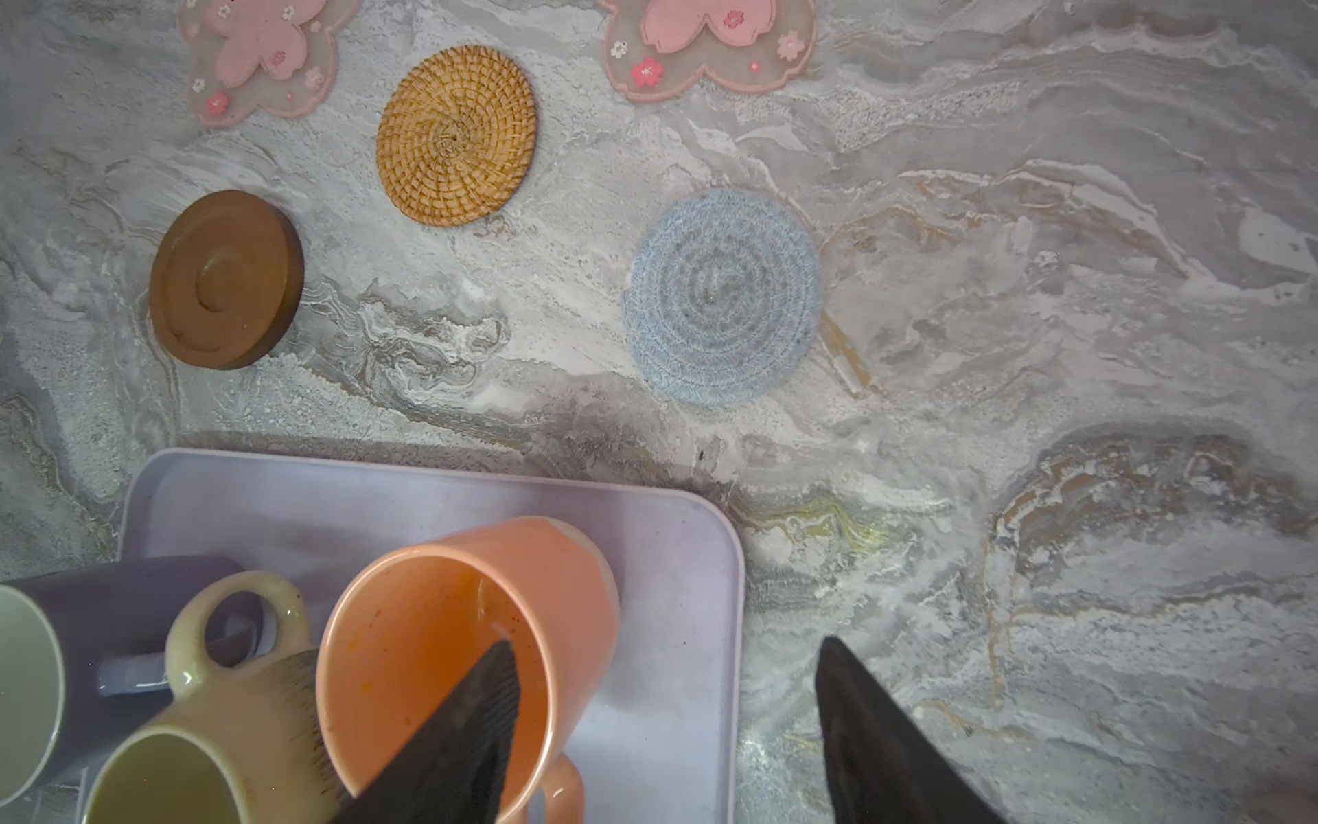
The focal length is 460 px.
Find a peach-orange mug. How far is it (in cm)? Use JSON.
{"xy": [515, 579], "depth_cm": 15.8}
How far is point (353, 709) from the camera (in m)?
0.17
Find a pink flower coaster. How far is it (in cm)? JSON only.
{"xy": [670, 41], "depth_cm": 26.7}
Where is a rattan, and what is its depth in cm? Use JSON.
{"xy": [455, 141], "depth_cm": 28.3}
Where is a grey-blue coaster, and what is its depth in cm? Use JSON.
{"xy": [725, 293], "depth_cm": 24.5}
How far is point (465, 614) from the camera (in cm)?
23.4
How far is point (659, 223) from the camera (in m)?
0.25
